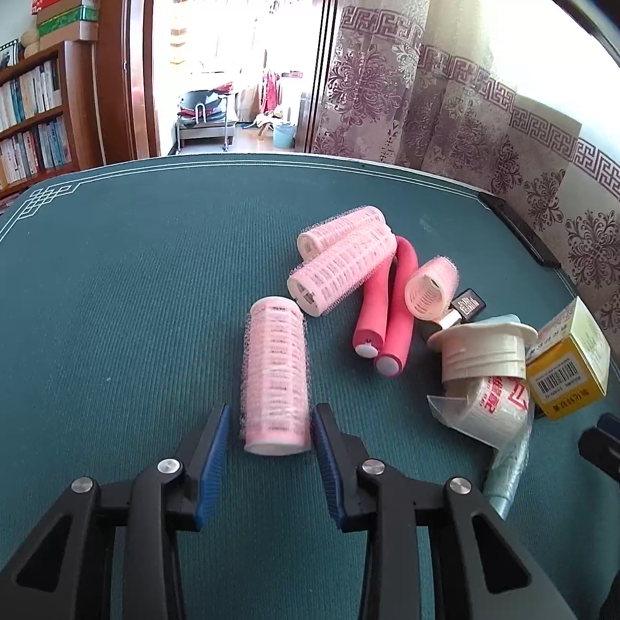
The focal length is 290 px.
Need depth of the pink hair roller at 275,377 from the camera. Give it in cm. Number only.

12

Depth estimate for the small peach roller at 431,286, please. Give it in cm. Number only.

15

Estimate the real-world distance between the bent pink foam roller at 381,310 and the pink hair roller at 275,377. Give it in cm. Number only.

7

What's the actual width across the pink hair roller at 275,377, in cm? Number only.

3

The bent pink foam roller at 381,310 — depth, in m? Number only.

0.15

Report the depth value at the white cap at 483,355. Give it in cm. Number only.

11

